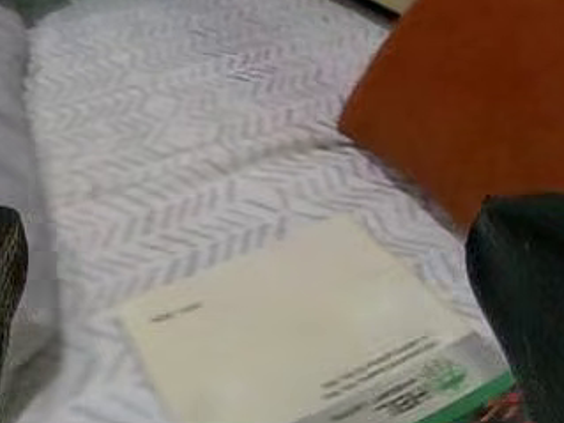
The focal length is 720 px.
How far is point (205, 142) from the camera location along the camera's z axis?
2.268 ft

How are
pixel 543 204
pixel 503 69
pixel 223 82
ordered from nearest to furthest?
pixel 543 204 → pixel 503 69 → pixel 223 82

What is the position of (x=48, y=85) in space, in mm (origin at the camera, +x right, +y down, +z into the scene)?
(-271, -145, 803)

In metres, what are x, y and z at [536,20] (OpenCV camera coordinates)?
(0.181, -0.137, 0.524)

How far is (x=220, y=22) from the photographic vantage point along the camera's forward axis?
91.9 centimetres

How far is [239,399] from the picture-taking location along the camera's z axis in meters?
0.445

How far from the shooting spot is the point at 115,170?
0.658 metres

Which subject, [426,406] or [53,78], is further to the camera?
[53,78]

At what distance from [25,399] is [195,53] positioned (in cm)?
51.2

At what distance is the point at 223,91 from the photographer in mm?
773

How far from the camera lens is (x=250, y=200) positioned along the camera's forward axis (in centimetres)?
61.4

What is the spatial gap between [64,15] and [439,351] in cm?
73.4

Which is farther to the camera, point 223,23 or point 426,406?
point 223,23

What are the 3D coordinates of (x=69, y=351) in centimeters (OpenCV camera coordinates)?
(-14.3, 9.4, 47.7)

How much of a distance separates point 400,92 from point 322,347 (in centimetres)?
24.6

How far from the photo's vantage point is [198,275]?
0.537 m

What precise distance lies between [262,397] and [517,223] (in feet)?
1.222

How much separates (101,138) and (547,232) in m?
0.658

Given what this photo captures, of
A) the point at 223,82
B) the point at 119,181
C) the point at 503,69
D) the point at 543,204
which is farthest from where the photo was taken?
the point at 223,82

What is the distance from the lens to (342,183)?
0.628 meters

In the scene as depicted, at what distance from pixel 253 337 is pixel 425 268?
0.461ft

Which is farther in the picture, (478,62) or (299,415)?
(478,62)

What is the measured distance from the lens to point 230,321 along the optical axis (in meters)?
0.499
